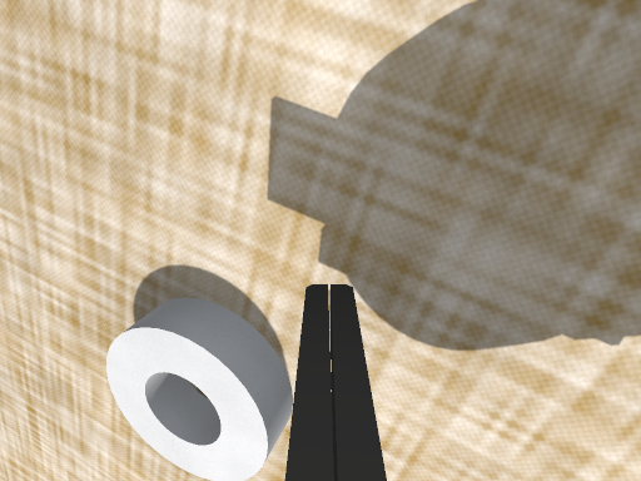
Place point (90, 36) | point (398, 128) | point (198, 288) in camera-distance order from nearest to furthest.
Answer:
point (398, 128), point (90, 36), point (198, 288)

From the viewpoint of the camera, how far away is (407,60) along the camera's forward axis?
0.292 feet

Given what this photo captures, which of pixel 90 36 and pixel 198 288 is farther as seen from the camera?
pixel 198 288

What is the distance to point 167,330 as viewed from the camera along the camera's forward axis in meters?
0.127

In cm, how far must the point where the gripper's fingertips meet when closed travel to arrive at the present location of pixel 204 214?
4.8

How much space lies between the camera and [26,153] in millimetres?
147

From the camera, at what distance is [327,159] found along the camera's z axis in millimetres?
105

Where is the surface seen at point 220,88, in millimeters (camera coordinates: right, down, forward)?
(-27, -41, 108)

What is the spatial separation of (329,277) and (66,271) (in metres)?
0.117

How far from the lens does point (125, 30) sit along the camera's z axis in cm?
11.2

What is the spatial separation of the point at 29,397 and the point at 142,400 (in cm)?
12.9

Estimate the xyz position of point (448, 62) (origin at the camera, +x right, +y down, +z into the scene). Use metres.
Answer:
(0.027, -0.038, 0.086)

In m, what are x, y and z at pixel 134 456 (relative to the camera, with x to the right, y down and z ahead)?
(-0.095, 0.111, 0.207)

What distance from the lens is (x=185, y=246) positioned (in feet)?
0.445

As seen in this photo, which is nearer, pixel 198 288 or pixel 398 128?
pixel 398 128

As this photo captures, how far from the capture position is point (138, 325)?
5.29 inches

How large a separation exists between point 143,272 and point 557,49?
0.141 m

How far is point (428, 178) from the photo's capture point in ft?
0.319

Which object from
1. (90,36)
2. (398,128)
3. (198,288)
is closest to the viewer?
(398,128)

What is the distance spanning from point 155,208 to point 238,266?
34 mm

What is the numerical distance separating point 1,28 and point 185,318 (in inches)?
4.31

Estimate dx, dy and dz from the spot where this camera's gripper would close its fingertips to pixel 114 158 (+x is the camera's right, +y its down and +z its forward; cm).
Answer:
(-7.0, -4.1, 2.3)

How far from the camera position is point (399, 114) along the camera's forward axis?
9.4 cm

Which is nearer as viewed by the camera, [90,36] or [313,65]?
[313,65]

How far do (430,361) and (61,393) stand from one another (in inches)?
7.70
